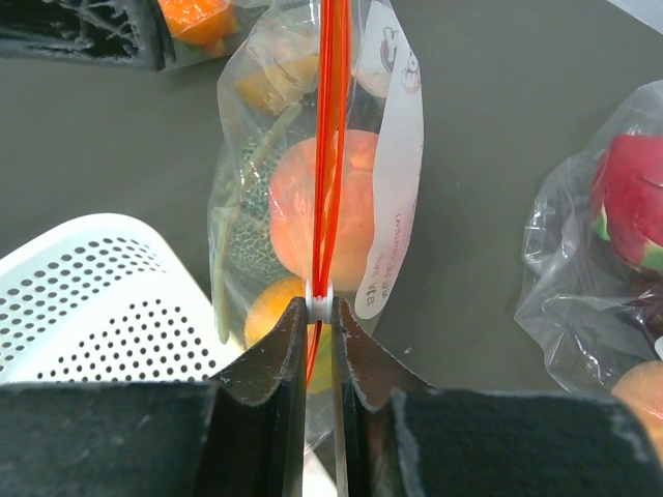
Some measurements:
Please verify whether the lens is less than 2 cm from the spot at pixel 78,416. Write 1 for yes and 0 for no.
0
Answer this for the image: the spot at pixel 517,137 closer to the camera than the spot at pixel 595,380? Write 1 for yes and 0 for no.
0
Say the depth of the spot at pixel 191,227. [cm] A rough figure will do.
About 39 cm
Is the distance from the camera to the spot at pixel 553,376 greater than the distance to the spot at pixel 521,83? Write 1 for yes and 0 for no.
0
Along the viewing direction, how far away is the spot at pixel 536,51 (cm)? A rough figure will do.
About 41 cm
